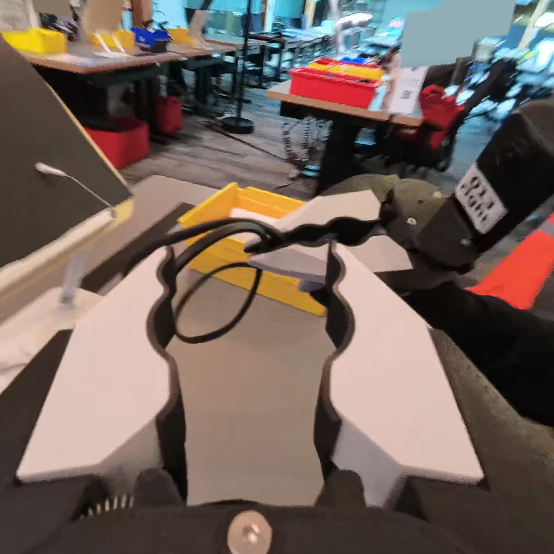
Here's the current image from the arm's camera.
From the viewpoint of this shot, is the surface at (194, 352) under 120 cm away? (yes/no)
Yes

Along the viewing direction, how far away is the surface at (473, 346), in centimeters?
33.7 cm

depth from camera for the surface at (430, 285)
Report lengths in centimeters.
23.1 cm

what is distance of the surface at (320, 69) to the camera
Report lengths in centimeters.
191.3 cm

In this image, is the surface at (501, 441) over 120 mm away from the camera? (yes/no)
No

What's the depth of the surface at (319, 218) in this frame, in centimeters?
22.6 cm

